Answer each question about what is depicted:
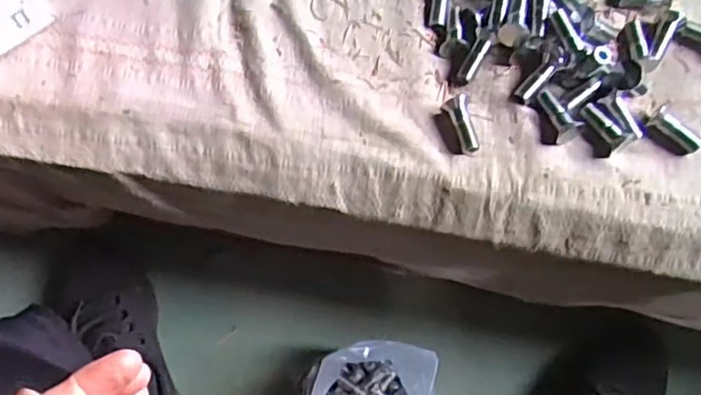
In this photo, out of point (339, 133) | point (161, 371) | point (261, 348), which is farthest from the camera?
point (261, 348)

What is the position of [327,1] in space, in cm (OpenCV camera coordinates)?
(-1.6, -13.5, 43.6)

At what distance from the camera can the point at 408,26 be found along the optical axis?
429 millimetres

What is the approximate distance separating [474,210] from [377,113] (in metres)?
0.087

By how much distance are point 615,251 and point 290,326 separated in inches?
14.72

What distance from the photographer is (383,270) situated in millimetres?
683

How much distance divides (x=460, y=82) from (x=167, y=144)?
0.194 metres

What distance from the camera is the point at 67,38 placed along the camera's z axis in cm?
42.0

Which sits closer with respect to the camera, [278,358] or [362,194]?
[362,194]

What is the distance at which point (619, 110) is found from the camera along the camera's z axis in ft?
1.320

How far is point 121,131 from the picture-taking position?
0.402m

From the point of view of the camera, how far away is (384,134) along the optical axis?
402 millimetres

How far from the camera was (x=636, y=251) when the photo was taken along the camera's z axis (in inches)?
16.12

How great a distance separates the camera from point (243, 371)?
668 millimetres

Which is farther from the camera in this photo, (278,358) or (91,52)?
(278,358)

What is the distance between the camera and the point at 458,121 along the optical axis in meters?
0.400

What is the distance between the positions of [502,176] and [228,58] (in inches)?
7.65

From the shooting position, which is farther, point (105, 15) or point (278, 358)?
point (278, 358)

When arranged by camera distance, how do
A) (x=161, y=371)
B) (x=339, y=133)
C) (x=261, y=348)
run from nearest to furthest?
(x=339, y=133), (x=161, y=371), (x=261, y=348)

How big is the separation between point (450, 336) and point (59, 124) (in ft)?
1.416

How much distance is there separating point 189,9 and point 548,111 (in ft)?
0.810

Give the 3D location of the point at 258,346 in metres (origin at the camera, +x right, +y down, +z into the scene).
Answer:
(-0.098, 0.158, 0.674)

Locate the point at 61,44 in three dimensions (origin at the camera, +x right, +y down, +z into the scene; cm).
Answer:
(-19.0, -10.1, 41.9)
